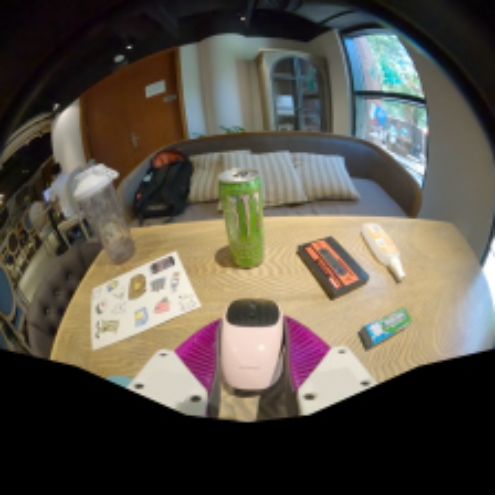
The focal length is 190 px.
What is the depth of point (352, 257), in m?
0.297
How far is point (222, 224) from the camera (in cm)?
43.8
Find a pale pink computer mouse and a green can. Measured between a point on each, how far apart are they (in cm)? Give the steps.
Pale pink computer mouse: pixel (250, 339), depth ≈ 12.3 cm
Green can: pixel (241, 199), depth ≈ 24.4 cm
Difference in the image plane ≈ 12.5 cm
Depth difference = 24.4 - 12.3 = 12.1 cm
Total distance = √(difference in the image plane² + depth difference²) = √(12.5² + 12.1²) = 17.4 cm
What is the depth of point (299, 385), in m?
0.068
